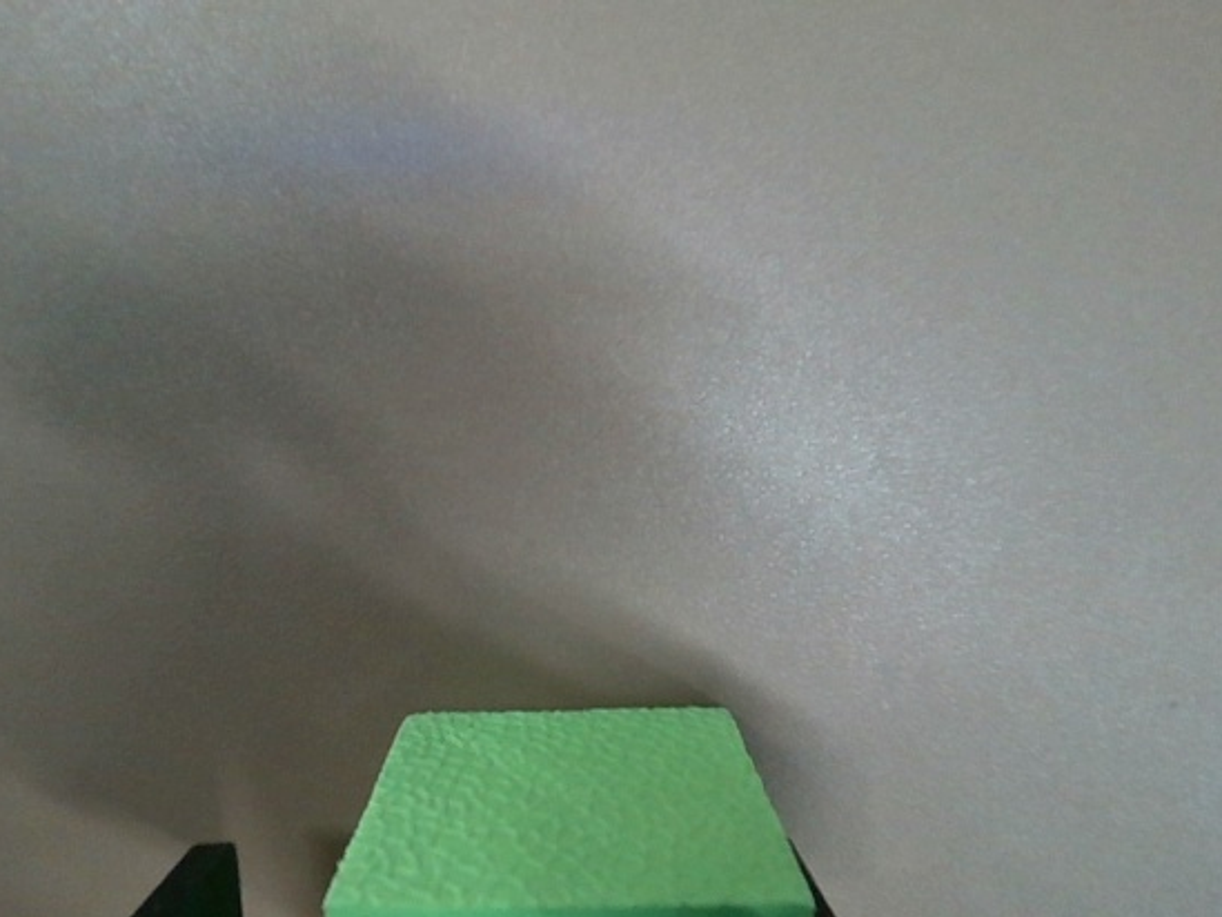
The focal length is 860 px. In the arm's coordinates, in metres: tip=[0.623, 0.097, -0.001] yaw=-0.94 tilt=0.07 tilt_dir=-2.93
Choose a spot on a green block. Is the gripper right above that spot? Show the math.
Green block: at (570, 878)
Where the gripper would land: (497, 842)
Error right in the picture ≈ 0.015 m
Error up in the picture ≈ 0.025 m, ignoring height (the point only appears below the landing spot because of the viewpoint)
Picture right, in the arm's axes = (cos(yaw), sin(yaw)) = (cos(-0.94), sin(-0.94)) = (0.590, -0.808)
Picture up, in the arm's axes = (-sin(yaw), cos(yaw)) = (0.808, 0.590)
Move = error right × picture right + error up × picture up = 0.015 × (0.590, -0.808) + 0.025 × (0.808, 0.590) = (0.029, 0.003) m
New position = tip + move = (0.623, 0.097) + (0.029, 0.003) = (0.652, 0.100) m
Length of the move = √(0.029² + 0.003²) = 0.029 m
Lined up (within 0.02 m)? 0.029 ≥ 0.02, so no
